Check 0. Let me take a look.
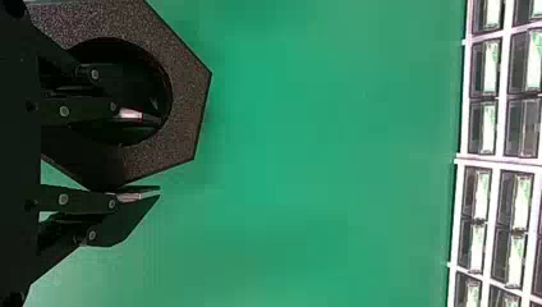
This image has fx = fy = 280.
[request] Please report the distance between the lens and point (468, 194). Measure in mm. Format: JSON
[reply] {"result_mm": 399}
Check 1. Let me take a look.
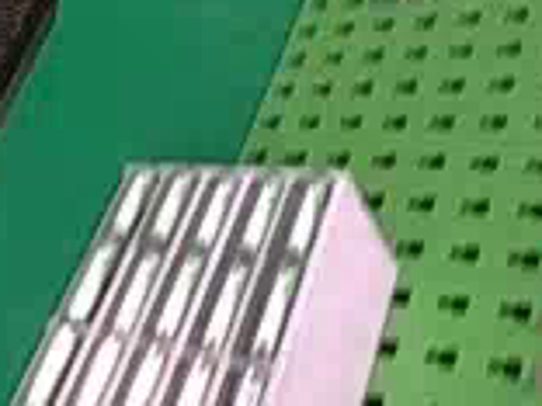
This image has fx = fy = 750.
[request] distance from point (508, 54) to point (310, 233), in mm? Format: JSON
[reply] {"result_mm": 372}
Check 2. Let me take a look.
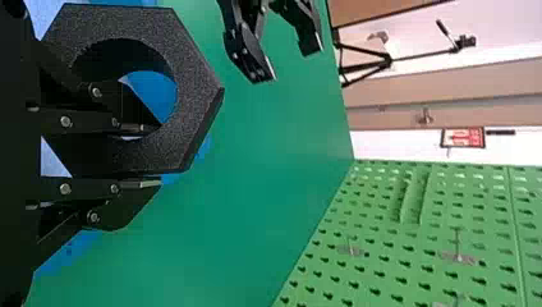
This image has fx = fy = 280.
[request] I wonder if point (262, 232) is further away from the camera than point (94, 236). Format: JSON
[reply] {"result": true}
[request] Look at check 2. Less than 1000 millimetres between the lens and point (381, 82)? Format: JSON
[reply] {"result": false}
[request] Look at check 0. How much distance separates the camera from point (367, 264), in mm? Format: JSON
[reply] {"result_mm": 360}
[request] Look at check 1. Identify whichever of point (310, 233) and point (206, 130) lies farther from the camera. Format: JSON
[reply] {"result": "point (206, 130)"}
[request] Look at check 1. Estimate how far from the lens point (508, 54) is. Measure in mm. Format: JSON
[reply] {"result_mm": 802}
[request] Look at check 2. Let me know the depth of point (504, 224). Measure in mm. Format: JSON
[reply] {"result_mm": 697}
